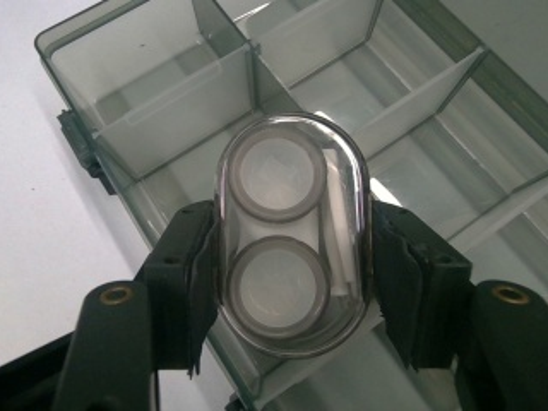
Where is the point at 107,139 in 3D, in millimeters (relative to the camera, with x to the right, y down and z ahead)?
(-56, -22, 124)

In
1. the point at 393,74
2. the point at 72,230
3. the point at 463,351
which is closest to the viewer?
the point at 463,351

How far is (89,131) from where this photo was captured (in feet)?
0.40

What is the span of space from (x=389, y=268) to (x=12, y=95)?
18.9 centimetres

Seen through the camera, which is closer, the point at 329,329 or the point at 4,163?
the point at 329,329

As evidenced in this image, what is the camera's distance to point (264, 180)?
0.09m

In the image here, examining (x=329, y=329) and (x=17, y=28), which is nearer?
(x=329, y=329)

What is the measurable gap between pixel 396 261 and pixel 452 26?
0.10 metres

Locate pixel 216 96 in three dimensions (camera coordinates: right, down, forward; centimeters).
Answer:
(-2.2, -4.2, 14.2)

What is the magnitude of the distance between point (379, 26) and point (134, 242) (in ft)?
0.47

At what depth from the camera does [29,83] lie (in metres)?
0.17

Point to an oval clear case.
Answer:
[291,233]

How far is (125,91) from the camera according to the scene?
0.562 feet

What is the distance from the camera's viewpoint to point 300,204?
0.276ft

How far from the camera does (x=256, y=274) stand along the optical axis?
0.08 meters

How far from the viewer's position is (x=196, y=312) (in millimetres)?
71

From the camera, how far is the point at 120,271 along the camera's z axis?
14.9 centimetres
